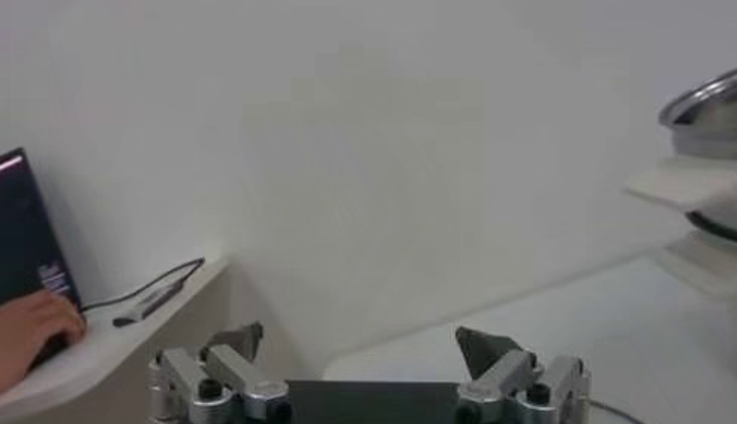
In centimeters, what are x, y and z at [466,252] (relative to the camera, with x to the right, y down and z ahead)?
(13.2, 5.4, 68.2)

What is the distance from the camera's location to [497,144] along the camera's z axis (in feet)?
2.129

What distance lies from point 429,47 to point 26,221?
61.9cm

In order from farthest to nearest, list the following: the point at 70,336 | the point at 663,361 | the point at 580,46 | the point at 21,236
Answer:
the point at 21,236
the point at 580,46
the point at 70,336
the point at 663,361

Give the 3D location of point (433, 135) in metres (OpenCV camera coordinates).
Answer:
(0.083, -0.099, 0.652)

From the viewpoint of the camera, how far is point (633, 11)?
60.5cm

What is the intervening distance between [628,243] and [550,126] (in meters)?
0.185

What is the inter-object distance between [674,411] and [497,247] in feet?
0.992

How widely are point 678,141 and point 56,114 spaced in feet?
2.430

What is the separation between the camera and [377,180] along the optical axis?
670mm

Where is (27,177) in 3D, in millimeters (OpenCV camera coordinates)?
(-494, -49, 691)

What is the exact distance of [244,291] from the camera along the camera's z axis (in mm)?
719

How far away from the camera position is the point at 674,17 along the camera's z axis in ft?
1.979

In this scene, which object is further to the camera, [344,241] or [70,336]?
[344,241]

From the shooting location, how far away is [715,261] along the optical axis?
328 millimetres

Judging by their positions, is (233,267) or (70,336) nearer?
(70,336)

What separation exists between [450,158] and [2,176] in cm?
64.2

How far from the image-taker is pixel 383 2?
62.1 centimetres

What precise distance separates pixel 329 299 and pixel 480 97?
342mm

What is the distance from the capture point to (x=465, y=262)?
0.685 meters

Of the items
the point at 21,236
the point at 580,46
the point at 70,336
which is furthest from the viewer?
the point at 21,236

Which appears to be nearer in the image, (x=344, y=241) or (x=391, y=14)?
(x=391, y=14)

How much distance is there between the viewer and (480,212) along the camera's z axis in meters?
0.669
